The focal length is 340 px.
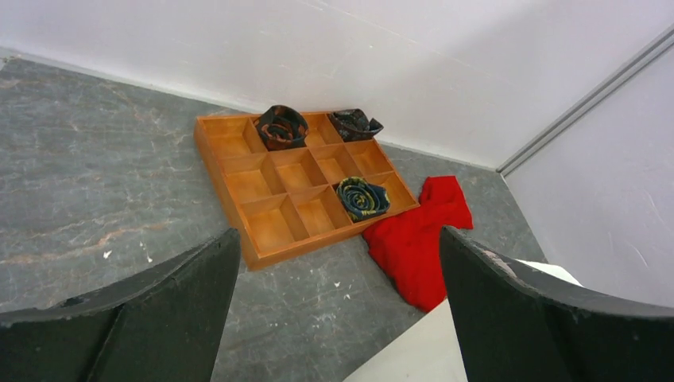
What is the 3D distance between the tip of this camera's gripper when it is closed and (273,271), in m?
0.382

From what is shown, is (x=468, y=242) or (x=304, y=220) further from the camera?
(x=304, y=220)

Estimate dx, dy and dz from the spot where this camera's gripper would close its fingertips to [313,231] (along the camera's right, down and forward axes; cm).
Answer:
(-4.6, 4.8, 42.4)

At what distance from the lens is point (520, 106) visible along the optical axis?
833 mm

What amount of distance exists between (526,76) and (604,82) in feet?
0.715

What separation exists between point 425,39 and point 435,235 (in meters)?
0.370

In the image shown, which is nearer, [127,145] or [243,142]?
[127,145]

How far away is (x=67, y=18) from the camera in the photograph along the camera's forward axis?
0.514 metres

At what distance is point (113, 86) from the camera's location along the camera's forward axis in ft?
1.861

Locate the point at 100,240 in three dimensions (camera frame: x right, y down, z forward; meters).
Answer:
(-0.302, 0.061, 0.425)

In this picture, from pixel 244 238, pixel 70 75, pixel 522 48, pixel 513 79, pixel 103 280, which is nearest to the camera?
pixel 103 280

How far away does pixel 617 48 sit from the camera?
29.30 inches

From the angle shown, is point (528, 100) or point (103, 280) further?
point (528, 100)

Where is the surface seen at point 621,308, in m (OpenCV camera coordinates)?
(0.052, 0.022, 0.064)

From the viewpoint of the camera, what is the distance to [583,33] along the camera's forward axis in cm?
69.7

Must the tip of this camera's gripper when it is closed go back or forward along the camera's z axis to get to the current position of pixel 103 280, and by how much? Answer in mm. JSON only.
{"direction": "forward", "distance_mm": 253}

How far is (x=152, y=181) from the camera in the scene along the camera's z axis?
0.502 metres

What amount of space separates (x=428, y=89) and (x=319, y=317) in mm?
522

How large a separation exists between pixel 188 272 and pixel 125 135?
1.734 feet

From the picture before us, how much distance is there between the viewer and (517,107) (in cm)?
83.4

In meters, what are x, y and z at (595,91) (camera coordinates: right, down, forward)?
(0.615, -0.245, 0.824)

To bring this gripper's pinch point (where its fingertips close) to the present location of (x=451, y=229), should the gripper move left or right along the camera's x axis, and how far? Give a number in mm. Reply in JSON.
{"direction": "right", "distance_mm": 46}

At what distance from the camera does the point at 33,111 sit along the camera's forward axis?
483 mm

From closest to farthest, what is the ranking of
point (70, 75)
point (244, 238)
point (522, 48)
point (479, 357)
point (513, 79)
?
1. point (479, 357)
2. point (244, 238)
3. point (70, 75)
4. point (522, 48)
5. point (513, 79)

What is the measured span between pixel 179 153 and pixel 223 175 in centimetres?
10.4

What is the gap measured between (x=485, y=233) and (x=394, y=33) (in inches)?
19.04

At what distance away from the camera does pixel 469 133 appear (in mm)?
881
